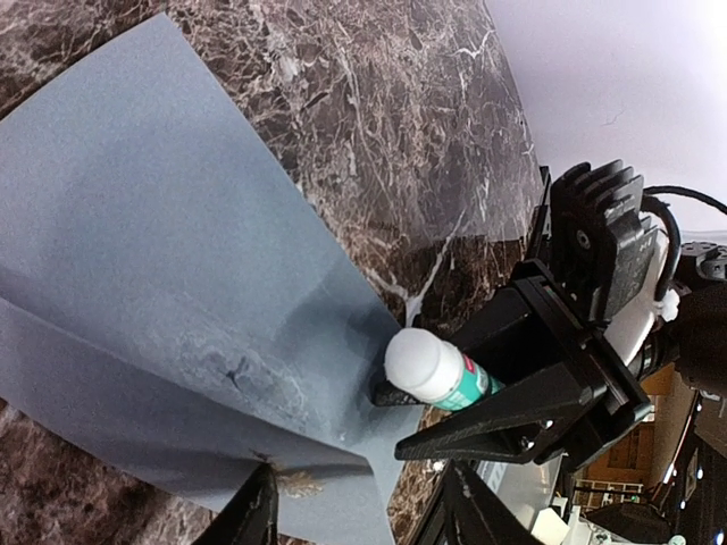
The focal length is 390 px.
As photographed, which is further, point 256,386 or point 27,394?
point 256,386

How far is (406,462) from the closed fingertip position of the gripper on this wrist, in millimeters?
115

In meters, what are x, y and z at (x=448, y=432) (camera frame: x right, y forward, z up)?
(0.036, 0.139, -0.061)

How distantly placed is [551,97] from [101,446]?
0.63 meters

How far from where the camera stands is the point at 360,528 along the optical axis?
0.516 feet

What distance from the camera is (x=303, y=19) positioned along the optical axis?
5.82 inches

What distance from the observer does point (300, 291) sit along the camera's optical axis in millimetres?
142

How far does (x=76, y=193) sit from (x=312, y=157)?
0.09m

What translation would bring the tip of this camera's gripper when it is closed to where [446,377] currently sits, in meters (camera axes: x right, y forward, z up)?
(0.028, 0.031, 0.020)

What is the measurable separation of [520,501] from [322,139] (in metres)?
0.46

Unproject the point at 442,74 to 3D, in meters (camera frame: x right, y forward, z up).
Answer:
(0.066, 0.259, 0.148)

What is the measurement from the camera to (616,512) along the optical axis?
176.6cm

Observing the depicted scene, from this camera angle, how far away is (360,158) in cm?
17.5

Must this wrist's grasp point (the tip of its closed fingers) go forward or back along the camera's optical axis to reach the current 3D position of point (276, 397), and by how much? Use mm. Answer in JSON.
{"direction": "forward", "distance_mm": 36}

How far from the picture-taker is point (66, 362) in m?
0.08

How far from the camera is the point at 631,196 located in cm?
9.7

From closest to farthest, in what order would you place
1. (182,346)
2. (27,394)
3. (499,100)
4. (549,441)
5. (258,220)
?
(27,394), (182,346), (258,220), (549,441), (499,100)

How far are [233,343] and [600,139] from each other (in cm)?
60.3

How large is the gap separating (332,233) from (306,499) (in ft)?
0.34

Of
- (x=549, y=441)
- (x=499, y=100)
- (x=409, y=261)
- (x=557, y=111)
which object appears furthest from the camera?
(x=557, y=111)

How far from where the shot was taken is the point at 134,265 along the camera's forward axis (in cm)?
9.3

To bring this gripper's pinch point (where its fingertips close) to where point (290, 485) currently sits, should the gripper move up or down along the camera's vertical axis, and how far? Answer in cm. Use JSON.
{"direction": "down", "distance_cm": 2.1}

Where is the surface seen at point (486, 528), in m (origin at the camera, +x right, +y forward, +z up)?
(0.025, 0.060, -0.048)

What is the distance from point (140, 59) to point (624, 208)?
153mm

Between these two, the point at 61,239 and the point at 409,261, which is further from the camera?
the point at 409,261

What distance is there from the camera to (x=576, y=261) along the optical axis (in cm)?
12.4
